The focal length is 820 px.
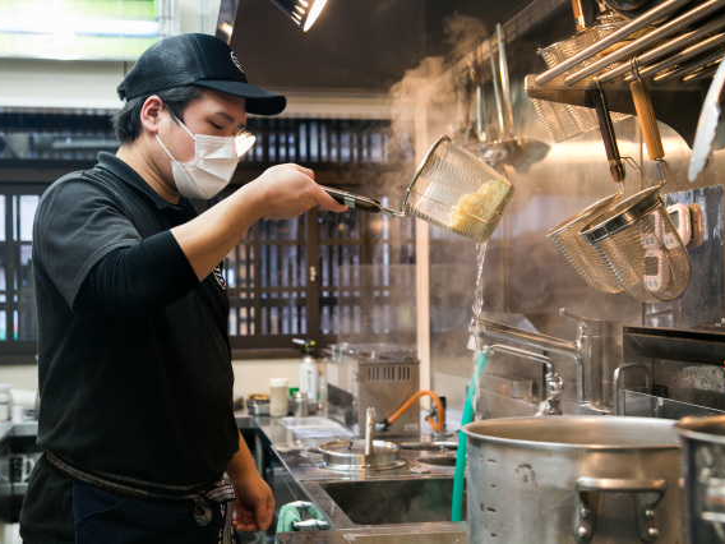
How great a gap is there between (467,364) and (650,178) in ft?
5.90

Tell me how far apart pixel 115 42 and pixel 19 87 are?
57 centimetres

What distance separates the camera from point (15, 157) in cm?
497

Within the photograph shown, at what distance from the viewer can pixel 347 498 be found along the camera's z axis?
2575 mm

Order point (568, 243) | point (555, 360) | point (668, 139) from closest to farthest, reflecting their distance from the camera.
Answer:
1. point (568, 243)
2. point (668, 139)
3. point (555, 360)

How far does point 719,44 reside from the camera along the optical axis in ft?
4.29

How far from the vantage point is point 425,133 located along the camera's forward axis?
4.46 meters

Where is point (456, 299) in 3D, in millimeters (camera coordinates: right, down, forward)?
(466, 136, 4062)

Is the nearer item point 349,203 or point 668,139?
point 349,203

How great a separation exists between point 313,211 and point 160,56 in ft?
11.4

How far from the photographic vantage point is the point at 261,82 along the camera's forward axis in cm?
354

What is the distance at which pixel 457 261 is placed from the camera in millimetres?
4062

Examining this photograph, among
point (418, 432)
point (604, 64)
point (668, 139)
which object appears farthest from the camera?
point (418, 432)

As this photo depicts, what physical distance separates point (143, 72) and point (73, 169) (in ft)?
11.7

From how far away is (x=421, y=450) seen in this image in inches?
123

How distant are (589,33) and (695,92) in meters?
0.35

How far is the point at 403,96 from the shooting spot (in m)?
4.30

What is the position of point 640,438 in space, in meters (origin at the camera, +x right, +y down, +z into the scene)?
(0.37, 0.22, 1.09)

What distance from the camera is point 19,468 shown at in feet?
13.7

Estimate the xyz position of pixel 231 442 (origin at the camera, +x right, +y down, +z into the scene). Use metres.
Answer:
(-0.27, 0.35, 1.69)

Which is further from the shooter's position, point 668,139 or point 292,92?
point 292,92

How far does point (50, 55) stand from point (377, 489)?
292cm

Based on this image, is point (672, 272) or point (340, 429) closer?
point (672, 272)
